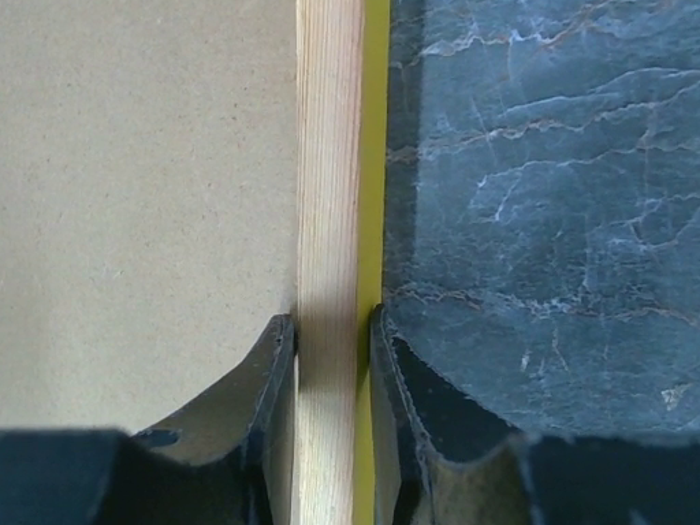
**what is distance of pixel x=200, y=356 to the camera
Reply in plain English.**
Estimated at 168 mm.

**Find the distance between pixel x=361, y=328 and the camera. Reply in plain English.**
Estimated at 143 mm.

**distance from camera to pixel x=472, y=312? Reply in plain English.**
Roughly 145 mm.

